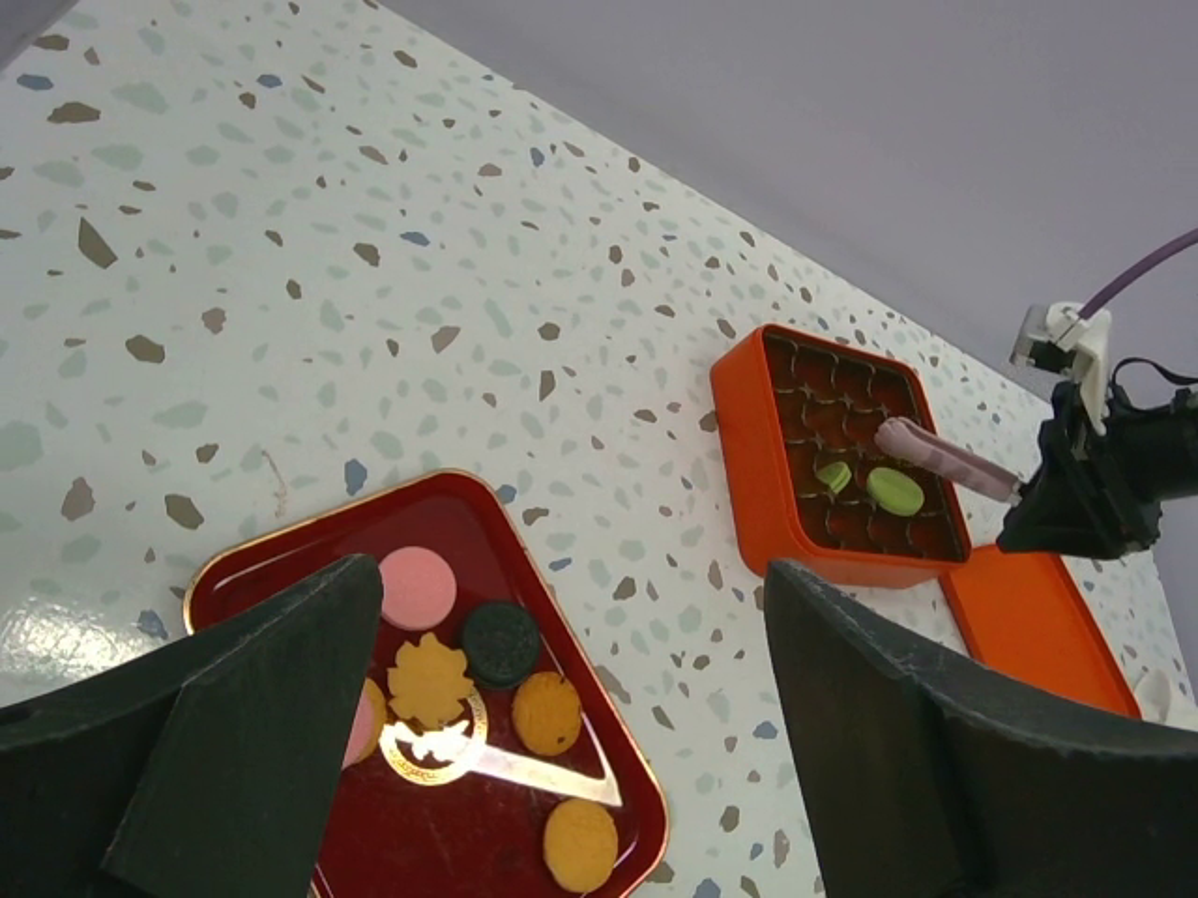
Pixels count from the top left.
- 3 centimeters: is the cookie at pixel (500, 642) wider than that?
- yes
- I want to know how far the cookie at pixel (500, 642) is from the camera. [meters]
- Estimated at 0.387 meters.
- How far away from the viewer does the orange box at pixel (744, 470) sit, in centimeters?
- Estimated at 52.5 centimeters.
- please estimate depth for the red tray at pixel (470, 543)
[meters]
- Close to 0.417 meters.
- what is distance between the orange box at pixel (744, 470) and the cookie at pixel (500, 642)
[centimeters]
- My estimate is 22.5 centimeters.
